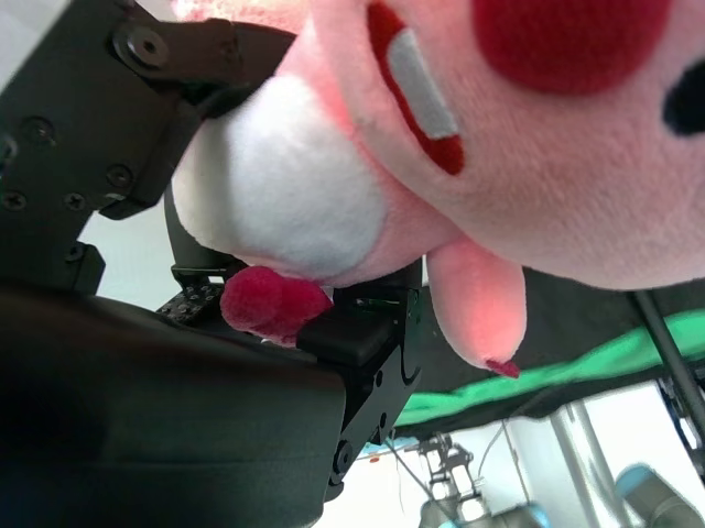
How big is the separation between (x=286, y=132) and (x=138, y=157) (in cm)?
2.5

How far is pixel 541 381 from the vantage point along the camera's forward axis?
72.8 centimetres

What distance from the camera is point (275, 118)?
0.256ft

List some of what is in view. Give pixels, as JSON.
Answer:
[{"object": "doll", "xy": [463, 142]}]

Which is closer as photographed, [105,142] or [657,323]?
[105,142]

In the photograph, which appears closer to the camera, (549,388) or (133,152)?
(133,152)

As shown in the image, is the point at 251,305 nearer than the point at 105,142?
No

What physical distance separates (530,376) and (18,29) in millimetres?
758

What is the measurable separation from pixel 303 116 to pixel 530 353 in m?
0.743

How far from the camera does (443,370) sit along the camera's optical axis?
2.612 feet

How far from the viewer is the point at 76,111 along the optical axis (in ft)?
0.201

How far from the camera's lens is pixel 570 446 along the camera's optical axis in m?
1.462

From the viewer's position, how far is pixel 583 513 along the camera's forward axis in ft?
4.576

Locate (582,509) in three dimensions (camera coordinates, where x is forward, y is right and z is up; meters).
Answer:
(1.400, 0.739, -0.794)

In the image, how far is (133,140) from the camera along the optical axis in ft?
0.220

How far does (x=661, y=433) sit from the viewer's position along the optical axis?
1.282 m

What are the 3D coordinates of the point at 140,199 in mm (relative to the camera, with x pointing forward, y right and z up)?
(69, -34, 11)
